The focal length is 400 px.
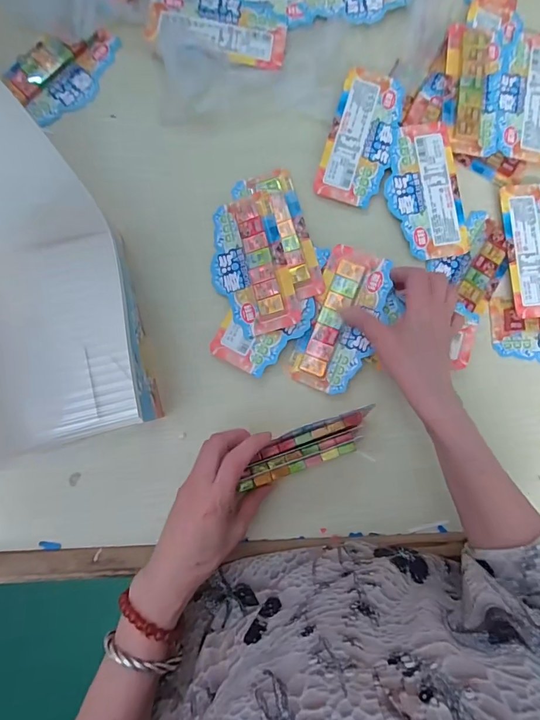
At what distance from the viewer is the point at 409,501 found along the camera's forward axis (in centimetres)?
42.6

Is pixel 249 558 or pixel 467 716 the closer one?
pixel 467 716

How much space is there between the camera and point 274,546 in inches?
15.66

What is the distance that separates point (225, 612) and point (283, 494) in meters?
0.114

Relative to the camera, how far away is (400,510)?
424 millimetres

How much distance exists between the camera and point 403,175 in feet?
1.423

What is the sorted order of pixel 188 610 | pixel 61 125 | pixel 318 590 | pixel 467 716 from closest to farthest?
pixel 467 716 < pixel 318 590 < pixel 188 610 < pixel 61 125

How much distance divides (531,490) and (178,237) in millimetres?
463

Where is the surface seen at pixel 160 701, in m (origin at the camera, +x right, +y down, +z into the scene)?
(-0.089, 0.279, 0.329)

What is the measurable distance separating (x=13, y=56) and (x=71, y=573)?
523 mm

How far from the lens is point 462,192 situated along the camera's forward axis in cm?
45.2

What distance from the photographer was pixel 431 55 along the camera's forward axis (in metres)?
0.436

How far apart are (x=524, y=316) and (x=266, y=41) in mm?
405

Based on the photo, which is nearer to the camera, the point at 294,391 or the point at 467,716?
the point at 467,716

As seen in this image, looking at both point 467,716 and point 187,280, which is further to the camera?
point 187,280

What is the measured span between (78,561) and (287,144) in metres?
0.469

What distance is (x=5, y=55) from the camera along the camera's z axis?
1.359 ft

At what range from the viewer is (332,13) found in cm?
44.2

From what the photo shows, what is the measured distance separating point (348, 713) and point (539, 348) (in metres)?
0.402

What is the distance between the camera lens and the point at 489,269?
43.6cm

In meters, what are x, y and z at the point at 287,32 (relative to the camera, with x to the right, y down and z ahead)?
(0.019, -0.357, 0.438)

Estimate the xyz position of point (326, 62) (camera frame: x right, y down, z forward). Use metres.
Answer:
(0.061, -0.321, 0.435)

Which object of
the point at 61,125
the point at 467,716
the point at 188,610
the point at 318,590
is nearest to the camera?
the point at 467,716
